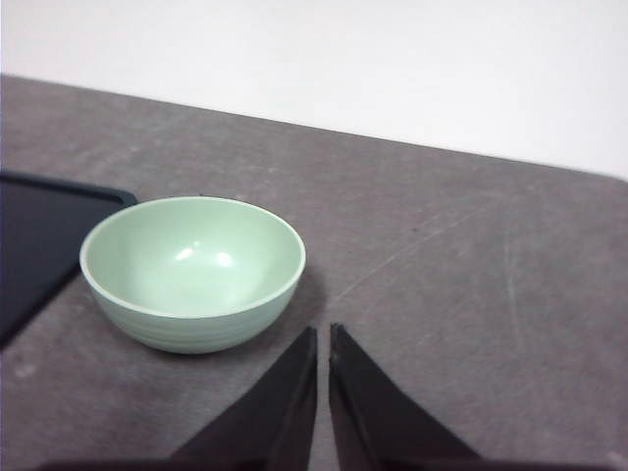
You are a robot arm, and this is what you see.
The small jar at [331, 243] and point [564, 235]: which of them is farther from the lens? I can't find the small jar in this picture.
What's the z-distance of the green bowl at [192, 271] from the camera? 0.349 metres
